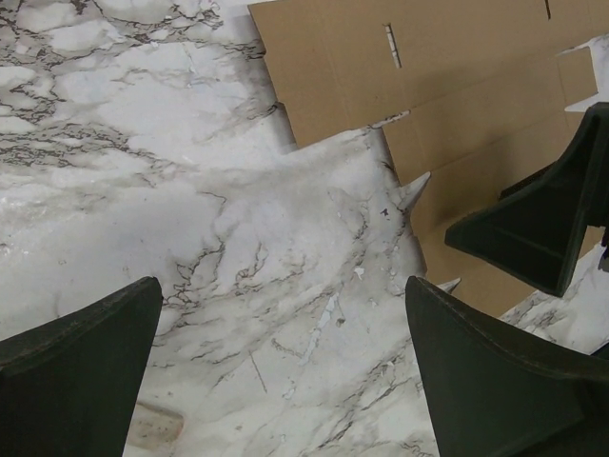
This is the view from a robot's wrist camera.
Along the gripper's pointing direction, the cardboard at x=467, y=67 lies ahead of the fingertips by 22.6 cm.
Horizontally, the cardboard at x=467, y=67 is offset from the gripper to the right.
